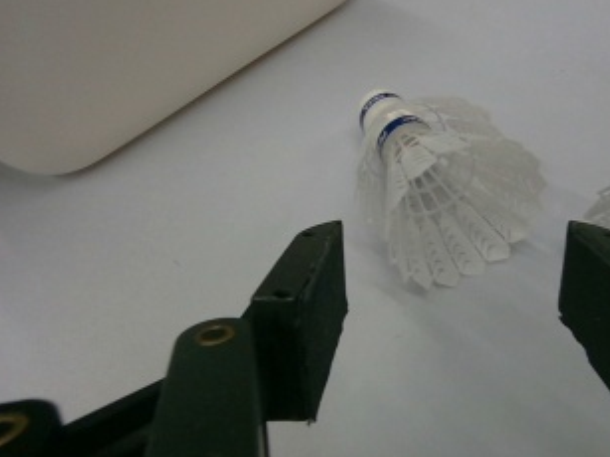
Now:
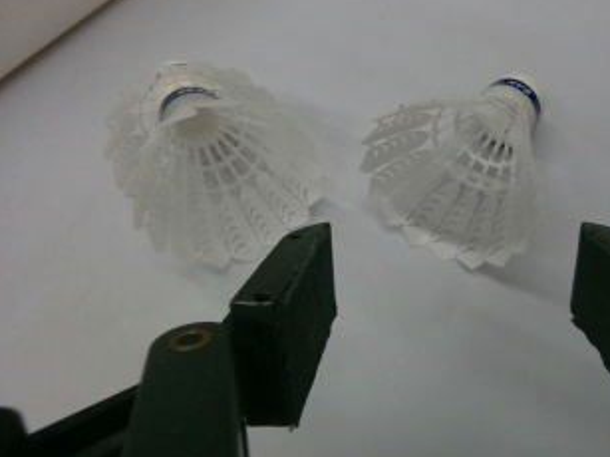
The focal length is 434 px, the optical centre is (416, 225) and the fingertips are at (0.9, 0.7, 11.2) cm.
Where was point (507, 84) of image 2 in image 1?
out of view
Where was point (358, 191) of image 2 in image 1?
[555, 236]
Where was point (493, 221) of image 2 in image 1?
out of view
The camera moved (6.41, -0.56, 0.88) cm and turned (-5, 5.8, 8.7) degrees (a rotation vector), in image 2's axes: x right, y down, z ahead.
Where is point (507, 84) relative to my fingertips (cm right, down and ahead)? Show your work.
Same point in image 1: out of view, so can't triangulate
Depth ≈ 16.7 cm
Right of the camera = (x − centre x) × depth / focal length = (507 − 416) × 16.7 / 434 = 3.5 cm
Down from the camera = (y − centre y) × depth / focal length = (84 − 225) × 16.7 / 434 = -5.4 cm
From the fingertips = (right, down, depth) − fingertips = (3.5, -5.4, 16.7) − (0.9, 0.7, 11.2) = (2.6, -6.1, 5.5) cm
Would closing now pinch that exact spot? no
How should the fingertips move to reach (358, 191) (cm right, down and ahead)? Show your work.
Same point in image 1: (555, 236)
Lens distortion: small
With the camera's turn undone = (555, 236) rotated by (5, -5.8, -8.7) degrees = (506, 181)
Shift in x = 506 − 358 = 148 px
Pixels from centre = 506 − 416 = 90 px
Depth = (focal length × move right − pixels from centre × move ahead) / shift = (434 × 6.41 − 90 × 0.88) / 148 = (2781.94 − 79.2) / 148 = 2702.74 / 148 = 18.3 cm
Right of the camera = (x − centre x) × depth / focal length = (358 − 416) × 18.3 / 434 = -2.4 cm
Down from the camera = (y − centre y) × depth / focal length = (191 − 225) × 18.3 / 434 = -1.4 cm
From the fingertips = (right, down, depth) − fingertips = (-2.4, -1.4, 18.3) − (0.9, 0.7, 11.2) = (-3.3, -2.1, 7.1) cm
Would closing now pinch that exact spot? no
